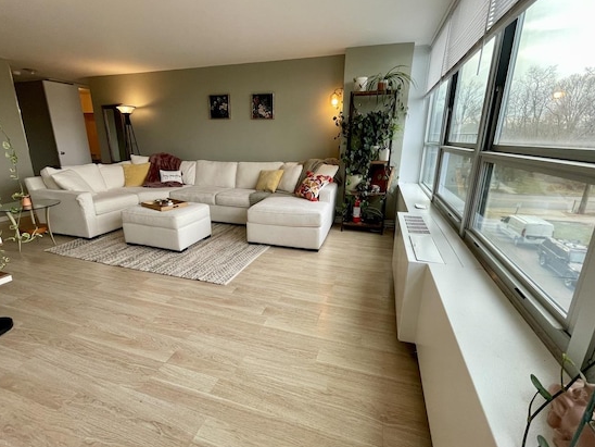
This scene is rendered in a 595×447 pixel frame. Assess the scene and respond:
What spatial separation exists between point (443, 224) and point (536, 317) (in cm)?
118

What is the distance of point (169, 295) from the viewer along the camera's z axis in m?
2.12

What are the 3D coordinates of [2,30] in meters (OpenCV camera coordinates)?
(-3.26, -2.12, 2.79)

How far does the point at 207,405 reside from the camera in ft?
4.16

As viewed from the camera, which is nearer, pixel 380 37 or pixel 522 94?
pixel 522 94

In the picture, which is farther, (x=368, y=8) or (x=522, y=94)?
(x=368, y=8)

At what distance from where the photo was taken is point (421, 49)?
3536mm

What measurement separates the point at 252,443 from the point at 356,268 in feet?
5.87

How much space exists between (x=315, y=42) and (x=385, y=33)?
2.75 ft

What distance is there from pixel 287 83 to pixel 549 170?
385 cm

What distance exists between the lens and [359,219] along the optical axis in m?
3.78

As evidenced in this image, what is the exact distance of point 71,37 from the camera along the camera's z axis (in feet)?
9.89

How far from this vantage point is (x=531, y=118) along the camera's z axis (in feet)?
4.15

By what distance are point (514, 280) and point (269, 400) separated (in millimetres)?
1208

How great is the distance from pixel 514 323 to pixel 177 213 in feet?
9.20

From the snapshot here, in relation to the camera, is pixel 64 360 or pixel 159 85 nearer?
pixel 64 360

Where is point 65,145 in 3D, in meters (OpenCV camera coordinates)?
(-4.77, -1.61, 5.29)

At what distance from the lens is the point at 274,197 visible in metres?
3.48

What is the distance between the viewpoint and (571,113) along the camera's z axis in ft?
3.29

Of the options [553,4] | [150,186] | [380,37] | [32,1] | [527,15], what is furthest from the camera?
[150,186]

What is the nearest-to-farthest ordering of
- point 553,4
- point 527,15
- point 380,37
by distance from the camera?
point 553,4 → point 527,15 → point 380,37

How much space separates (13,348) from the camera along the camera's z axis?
1542 millimetres

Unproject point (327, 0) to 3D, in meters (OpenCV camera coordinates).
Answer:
(0.25, -1.95, 2.36)
